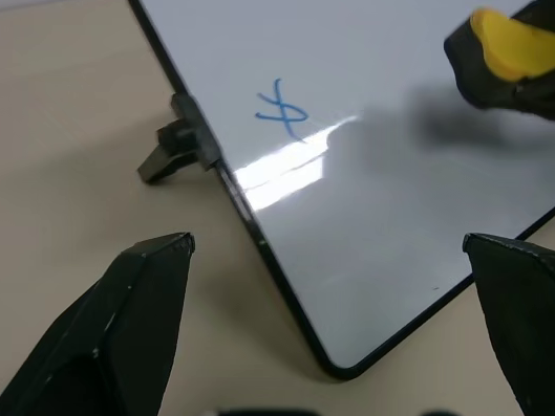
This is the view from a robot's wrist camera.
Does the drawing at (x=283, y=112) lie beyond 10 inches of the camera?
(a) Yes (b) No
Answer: b
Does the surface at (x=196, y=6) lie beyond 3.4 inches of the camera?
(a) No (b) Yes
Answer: b
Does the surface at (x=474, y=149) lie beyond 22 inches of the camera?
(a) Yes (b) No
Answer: b
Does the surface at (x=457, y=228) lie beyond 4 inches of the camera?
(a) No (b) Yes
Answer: b
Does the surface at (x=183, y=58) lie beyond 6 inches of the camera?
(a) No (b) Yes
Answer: b
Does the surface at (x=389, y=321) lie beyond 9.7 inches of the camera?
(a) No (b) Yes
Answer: a
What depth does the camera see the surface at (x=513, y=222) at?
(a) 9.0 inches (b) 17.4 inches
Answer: a
